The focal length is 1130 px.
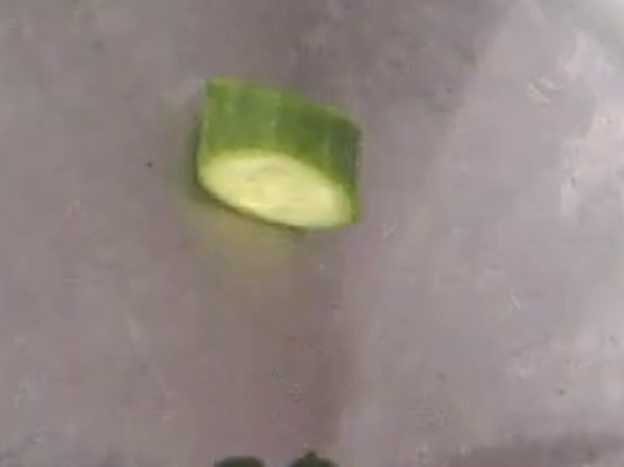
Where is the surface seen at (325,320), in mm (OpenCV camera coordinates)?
(2, 14, 184)

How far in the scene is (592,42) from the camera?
0.712 ft

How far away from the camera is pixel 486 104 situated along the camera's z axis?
20.7cm

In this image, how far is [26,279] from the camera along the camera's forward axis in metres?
0.17

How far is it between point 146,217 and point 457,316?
2.17 inches

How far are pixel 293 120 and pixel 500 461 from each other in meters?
0.07

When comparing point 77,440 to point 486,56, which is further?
point 486,56

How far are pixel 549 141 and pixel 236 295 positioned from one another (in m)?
0.07

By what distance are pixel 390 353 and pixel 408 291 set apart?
0.037 ft

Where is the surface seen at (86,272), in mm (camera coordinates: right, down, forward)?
(-35, 6, 174)

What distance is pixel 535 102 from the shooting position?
0.21m

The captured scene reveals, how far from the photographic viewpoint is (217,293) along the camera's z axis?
180mm

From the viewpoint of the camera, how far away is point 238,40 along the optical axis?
194 millimetres

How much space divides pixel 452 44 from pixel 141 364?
83mm

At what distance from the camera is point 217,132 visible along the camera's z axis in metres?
0.18

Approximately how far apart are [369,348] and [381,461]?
0.02 metres

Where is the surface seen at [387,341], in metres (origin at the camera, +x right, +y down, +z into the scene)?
(0.012, 0.018, 0.187)

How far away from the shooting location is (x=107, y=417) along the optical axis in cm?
16.8

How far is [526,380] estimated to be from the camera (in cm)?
19.3
